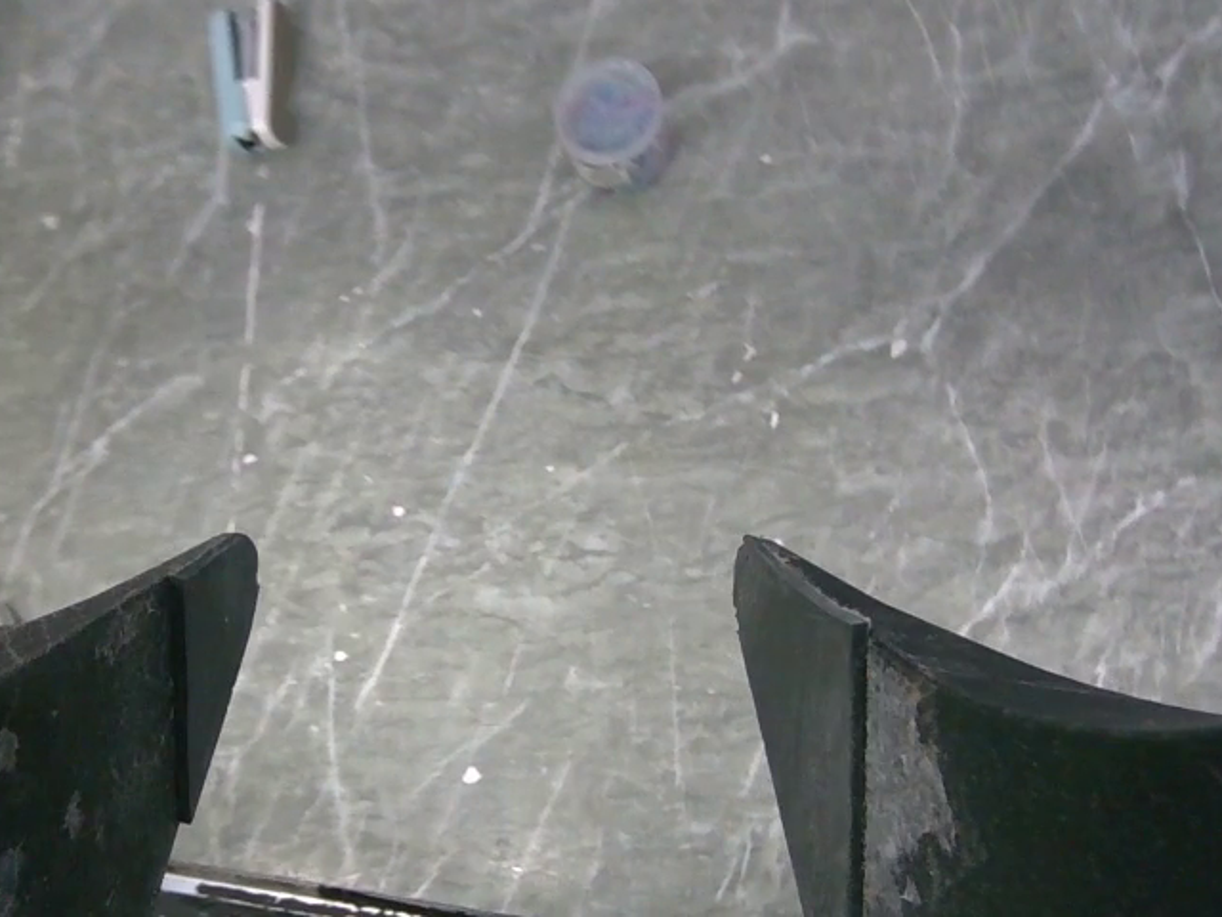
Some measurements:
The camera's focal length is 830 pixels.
[INFO] the small round container at (x=608, y=104) grip opening: 2 inches
[INFO] depth of the small round container at (x=608, y=104): 18 inches
